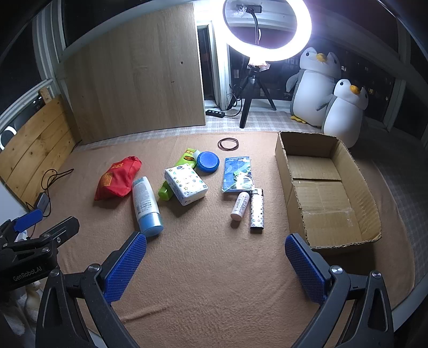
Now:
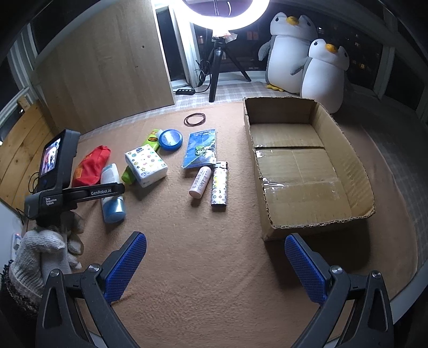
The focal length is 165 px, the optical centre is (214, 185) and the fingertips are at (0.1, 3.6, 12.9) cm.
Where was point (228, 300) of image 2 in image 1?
[263, 310]
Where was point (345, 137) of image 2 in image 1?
[360, 174]
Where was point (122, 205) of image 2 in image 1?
[160, 220]
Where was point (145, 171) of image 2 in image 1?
[188, 190]
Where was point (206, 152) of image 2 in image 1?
[245, 179]
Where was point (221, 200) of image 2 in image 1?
[260, 223]
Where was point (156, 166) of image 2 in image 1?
[198, 187]
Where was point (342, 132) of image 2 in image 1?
[358, 169]
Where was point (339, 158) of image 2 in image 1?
[354, 191]
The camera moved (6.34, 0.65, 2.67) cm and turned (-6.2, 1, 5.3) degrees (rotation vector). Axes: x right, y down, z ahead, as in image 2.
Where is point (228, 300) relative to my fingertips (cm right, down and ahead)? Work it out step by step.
Match in image 1: (263, 310)
Lens distortion: too large to triangulate
Depth by eye ≈ 17.0 cm
Right of the camera ≈ 1.7 cm
Down from the camera ≈ 14.3 cm
Offset = (right, down, depth) − fingertips = (1.7, 14.3, 17.0) − (0.1, 3.6, 12.9) = (1.6, 10.7, 4.1) cm
Would closing now pinch that exact spot? no
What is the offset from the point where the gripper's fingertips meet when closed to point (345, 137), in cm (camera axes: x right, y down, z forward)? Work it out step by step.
Match in image 1: (360, 174)
Lens distortion: too large to triangulate
Depth by eye ≈ 20.8 cm
Right of the camera ≈ 22.3 cm
Down from the camera ≈ -8.1 cm
Offset = (right, down, depth) − fingertips = (22.3, -8.1, 20.8) − (0.1, 3.6, 12.9) = (22.2, -11.7, 7.9) cm
Would closing now pinch that exact spot? no
